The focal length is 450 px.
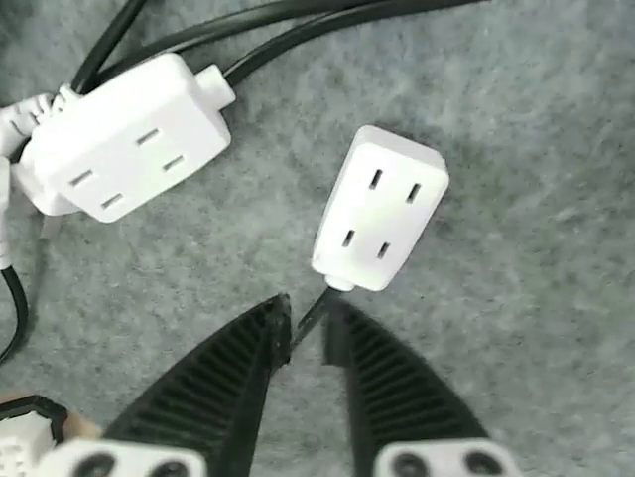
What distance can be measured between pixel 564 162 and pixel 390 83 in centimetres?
6.5

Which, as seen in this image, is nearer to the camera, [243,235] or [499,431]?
[243,235]

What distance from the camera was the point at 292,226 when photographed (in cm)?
16.7

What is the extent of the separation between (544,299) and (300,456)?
0.134 metres

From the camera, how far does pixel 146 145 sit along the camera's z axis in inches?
5.13

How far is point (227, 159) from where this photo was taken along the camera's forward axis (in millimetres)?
157

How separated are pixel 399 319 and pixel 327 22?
114 millimetres

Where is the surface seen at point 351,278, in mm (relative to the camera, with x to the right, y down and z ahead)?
(9, 14, 153)

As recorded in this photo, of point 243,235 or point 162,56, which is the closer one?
point 162,56

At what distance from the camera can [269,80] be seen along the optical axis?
0.145m

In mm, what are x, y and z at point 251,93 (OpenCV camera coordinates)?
(-25, -48, 147)

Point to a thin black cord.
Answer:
[316,303]

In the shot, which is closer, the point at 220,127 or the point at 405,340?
the point at 220,127

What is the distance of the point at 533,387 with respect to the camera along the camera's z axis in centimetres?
19.7

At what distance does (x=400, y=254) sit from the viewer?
147 mm

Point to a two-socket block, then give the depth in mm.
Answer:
(382, 209), 139 mm

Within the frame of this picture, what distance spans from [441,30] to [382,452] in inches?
4.66

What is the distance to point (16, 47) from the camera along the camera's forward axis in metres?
0.141

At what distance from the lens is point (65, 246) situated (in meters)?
0.171
